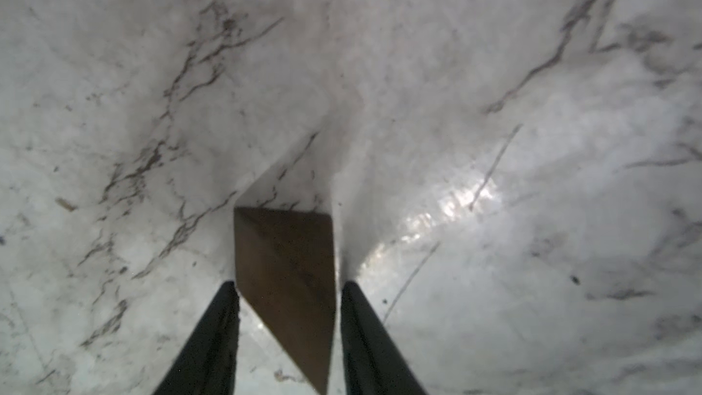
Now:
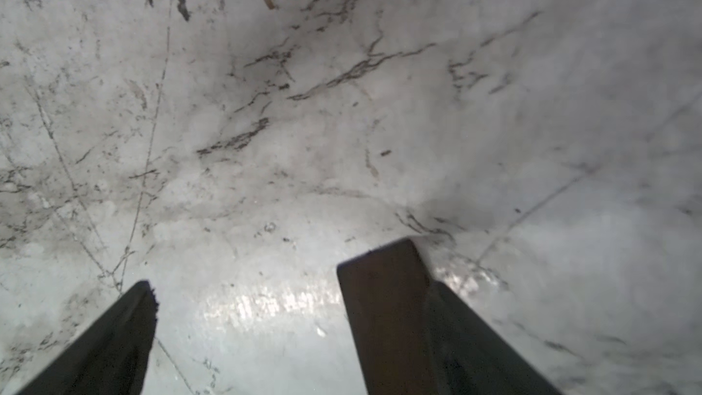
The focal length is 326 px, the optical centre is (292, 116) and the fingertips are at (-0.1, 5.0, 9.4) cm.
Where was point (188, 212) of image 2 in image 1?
[104, 392]
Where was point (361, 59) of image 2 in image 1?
[178, 225]
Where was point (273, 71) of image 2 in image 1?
[105, 260]
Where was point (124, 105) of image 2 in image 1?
out of view
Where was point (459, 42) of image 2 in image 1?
[259, 181]
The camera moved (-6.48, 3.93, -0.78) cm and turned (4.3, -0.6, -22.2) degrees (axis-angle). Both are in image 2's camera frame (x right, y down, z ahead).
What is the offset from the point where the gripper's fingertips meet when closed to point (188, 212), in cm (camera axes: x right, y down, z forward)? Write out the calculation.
Match in image 1: (104, 392)
Lens distortion: small
Without the rotation = (104, 392) rotated by (-4.3, 0.6, 22.2) degrees = (-2, 335)
Disparity in x = -2 - 188 = -190 px
Pixels from centre = -2 - 292 = -294 px
Depth = (focal length * move right - pixels from centre * move ahead) / disparity = (326 * (-6.48) - (-294) * (-0.78)) / (-190) = (-2112.48 - 229.32) / (-190) = -2341.8 / (-190) = 12.3 cm
Right of the camera ~ -3.9 cm
Down from the camera ~ 3.4 cm
Offset = (right, down, depth) - fingertips = (-3.9, 3.4, 12.3) - (-0.1, 5.0, 9.4) = (-3.8, -1.6, 2.9) cm
Would the fingertips close on that exact spot? no
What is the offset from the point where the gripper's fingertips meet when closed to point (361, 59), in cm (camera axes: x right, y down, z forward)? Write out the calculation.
Match in image 1: (178, 225)
Lens distortion: small
Without the rotation = (178, 225) rotated by (-4.3, 0.6, 22.2) degrees = (141, 200)
Disparity in x = 141 - 361 = -220 px
Pixels from centre = 141 - 292 = -151 px
Depth = (focal length * move right - pixels from centre * move ahead) / disparity = (326 * (-6.48) - (-151) * (-0.78)) / (-220) = (-2112.48 - 117.78) / (-220) = -2230.26 / (-220) = 10.1 cm
Right of the camera = (x - centre x) * depth / focal length = (361 - 292) * 10.1 / 326 = 2.1 cm
Down from the camera = (y - centre y) * depth / focal length = (59 - 116) * 10.1 / 326 = -1.8 cm
Offset = (right, down, depth) - fingertips = (2.1, -1.8, 10.1) - (-0.1, 5.0, 9.4) = (2.2, -6.8, 0.7) cm
Would the fingertips close on that exact spot? no
